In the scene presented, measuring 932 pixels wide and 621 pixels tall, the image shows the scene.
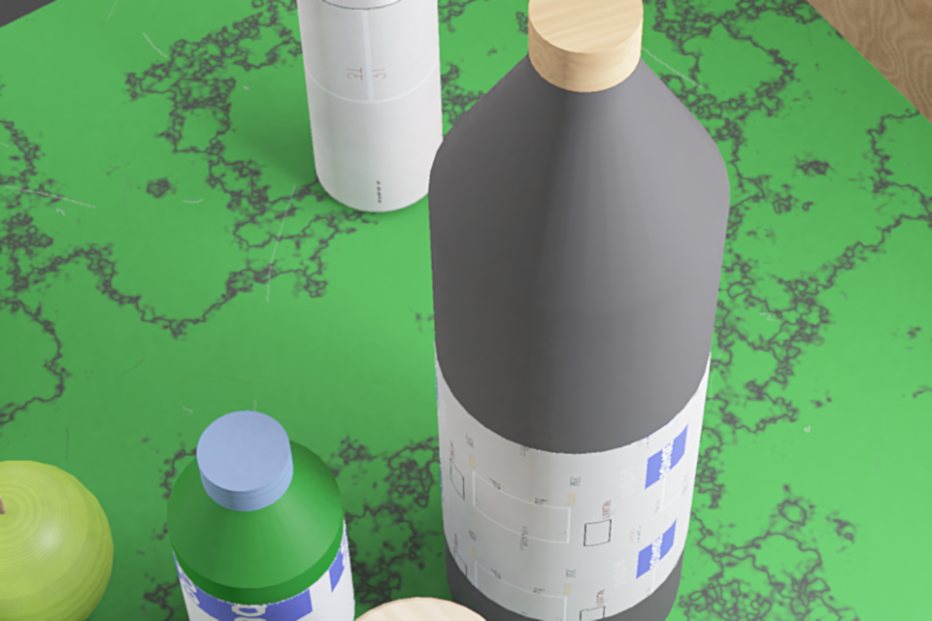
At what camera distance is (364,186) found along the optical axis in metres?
0.947

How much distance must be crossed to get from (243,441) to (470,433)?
0.076m

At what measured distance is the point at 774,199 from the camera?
0.967 metres

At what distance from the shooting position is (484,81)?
3.297 feet

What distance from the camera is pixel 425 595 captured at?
867 mm

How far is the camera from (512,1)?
40.55 inches

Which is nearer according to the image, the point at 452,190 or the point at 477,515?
the point at 452,190

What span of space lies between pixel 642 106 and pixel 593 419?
0.369 feet

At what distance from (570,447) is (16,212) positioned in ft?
1.127

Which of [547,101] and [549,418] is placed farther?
[549,418]

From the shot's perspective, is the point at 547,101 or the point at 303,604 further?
the point at 303,604

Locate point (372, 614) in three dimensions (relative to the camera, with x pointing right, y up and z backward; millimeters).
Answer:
(-30, -98, -752)

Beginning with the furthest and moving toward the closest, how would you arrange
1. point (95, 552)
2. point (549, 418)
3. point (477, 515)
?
point (95, 552)
point (477, 515)
point (549, 418)

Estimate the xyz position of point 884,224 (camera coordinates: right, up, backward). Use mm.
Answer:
(172, 35, -959)

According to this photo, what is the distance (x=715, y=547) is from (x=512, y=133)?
0.284 m

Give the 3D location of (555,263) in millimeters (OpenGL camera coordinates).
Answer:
(25, 13, -650)

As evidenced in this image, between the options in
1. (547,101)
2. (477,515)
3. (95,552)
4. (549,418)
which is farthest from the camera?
(95,552)

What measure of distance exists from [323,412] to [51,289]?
127mm

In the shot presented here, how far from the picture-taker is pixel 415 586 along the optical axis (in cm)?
86.9

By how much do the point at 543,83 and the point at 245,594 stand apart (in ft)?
0.768

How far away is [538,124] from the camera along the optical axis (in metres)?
0.634

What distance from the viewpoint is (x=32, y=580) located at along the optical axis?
0.813 meters

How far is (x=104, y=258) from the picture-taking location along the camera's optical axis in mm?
955
